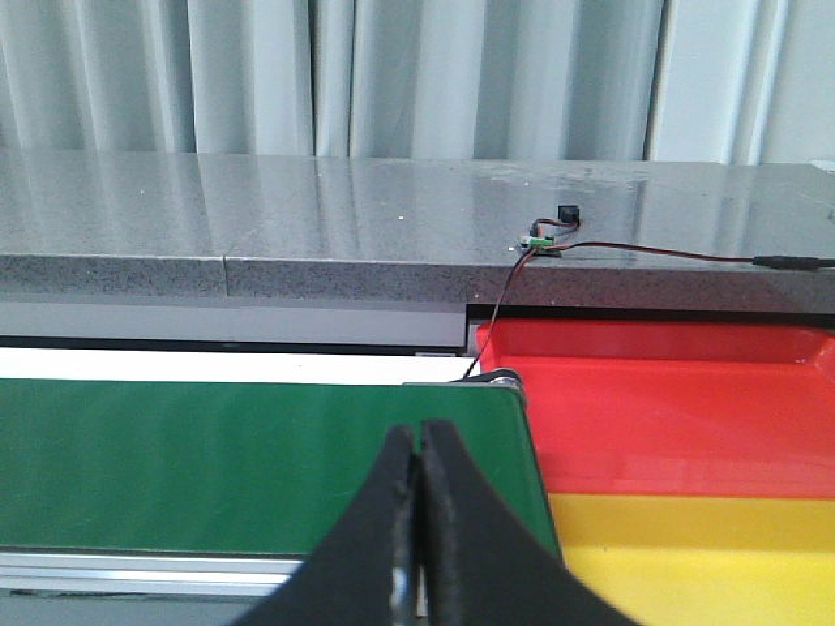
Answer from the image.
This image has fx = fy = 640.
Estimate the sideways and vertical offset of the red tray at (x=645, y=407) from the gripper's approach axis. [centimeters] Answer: 18.2 cm to the right, 19.5 cm down
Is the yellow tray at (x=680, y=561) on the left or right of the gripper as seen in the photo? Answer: right
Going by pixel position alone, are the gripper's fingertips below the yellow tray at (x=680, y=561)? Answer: no
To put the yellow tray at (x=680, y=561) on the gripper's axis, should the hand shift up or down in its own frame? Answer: down
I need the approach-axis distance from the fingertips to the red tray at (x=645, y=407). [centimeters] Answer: around 36.1 cm
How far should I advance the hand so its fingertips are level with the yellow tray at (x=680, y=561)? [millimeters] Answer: around 194 mm
